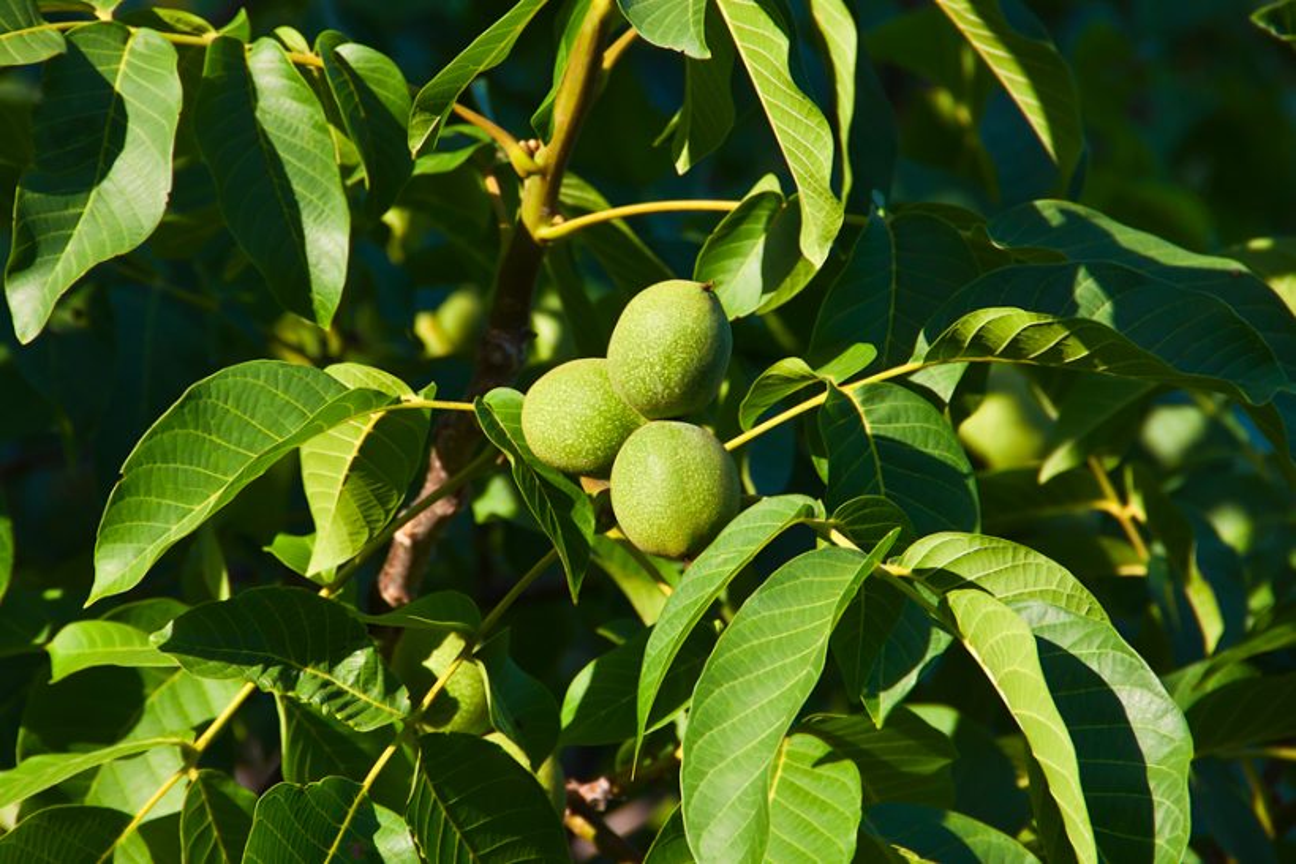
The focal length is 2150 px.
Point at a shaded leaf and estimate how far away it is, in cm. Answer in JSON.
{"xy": [210, 458], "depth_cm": 67.5}
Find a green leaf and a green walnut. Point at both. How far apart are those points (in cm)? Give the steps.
Green leaf: at (1116, 343), depth ≈ 66.9 cm
Green walnut: at (674, 488), depth ≈ 67.6 cm
Difference in the image plane ≈ 14.5 cm
Depth difference = 67.6 - 66.9 = 0.7 cm
Total distance = sqrt(difference in the image plane^2 + depth difference^2) = sqrt(14.5^2 + 0.7^2) = 14.5 cm
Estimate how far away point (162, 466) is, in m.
0.671
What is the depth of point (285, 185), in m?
0.736
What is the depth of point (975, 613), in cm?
62.6
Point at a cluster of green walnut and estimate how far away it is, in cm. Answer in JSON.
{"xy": [645, 419], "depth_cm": 72.0}
